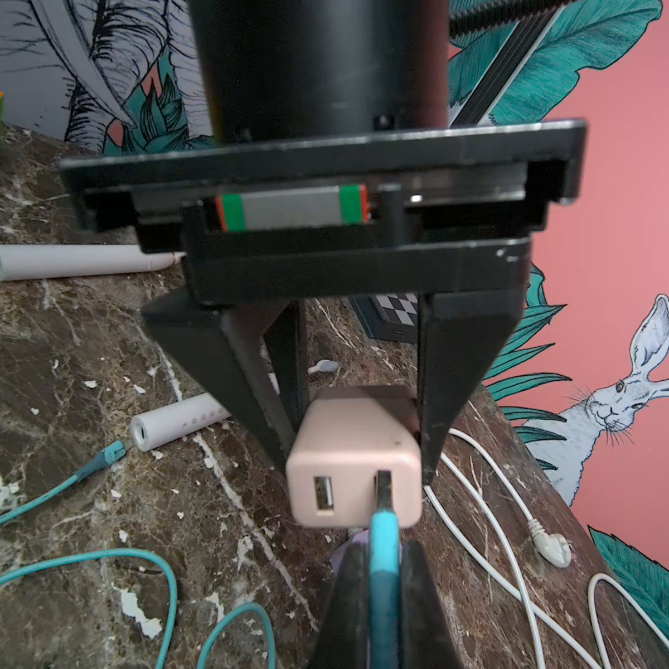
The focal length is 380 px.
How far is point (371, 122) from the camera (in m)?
0.071
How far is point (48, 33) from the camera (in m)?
0.395
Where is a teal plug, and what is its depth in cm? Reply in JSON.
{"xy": [382, 535], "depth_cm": 8.9}
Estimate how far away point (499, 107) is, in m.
0.711
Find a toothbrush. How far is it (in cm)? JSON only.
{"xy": [178, 425], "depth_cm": 27.3}
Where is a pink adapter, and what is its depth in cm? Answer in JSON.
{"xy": [349, 492], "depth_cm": 11.0}
